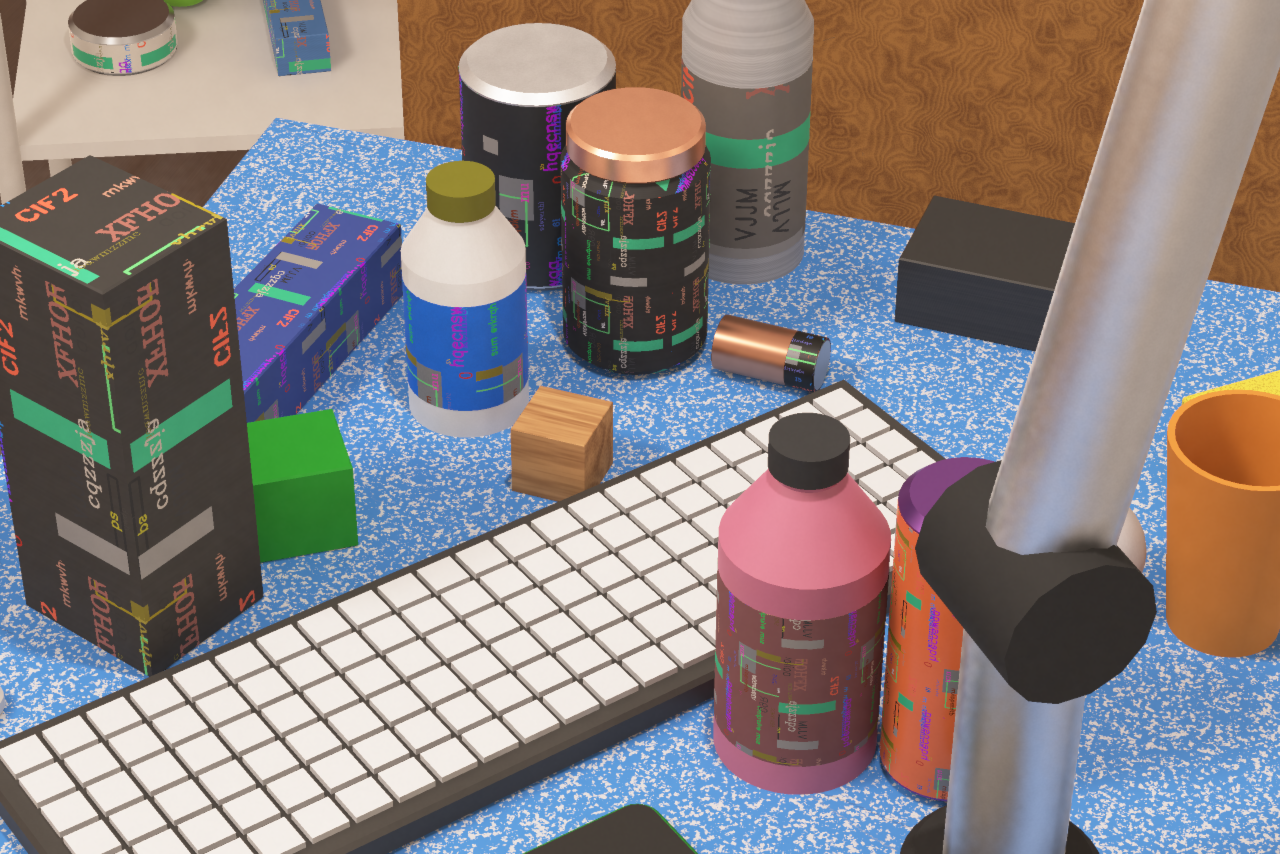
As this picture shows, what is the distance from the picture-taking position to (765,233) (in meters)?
1.395

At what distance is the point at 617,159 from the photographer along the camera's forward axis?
1.278 m

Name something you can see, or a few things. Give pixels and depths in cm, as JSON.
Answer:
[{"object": "cup", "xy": [1224, 522], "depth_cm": 114.5}, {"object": "keyboard", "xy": [429, 673], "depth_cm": 115.9}]

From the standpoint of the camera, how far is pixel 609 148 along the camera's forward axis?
1282mm

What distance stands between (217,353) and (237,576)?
0.112m

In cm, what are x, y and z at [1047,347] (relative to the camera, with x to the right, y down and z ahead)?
(12.9, -2.5, 91.8)

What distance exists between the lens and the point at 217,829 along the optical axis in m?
1.089

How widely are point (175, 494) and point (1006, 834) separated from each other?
14.07 inches

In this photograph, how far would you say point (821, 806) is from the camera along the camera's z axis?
112.4 cm

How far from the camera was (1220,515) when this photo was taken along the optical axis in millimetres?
1144

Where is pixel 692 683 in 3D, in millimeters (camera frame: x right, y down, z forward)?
(21, 102, 1161)

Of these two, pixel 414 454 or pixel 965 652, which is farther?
pixel 414 454

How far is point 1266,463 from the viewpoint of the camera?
1.193m

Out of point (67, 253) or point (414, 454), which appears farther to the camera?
point (414, 454)

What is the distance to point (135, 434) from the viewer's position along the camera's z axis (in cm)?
111.3

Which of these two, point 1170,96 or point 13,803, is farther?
point 13,803

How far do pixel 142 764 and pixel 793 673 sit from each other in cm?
25.3

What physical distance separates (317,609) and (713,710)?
0.169 metres
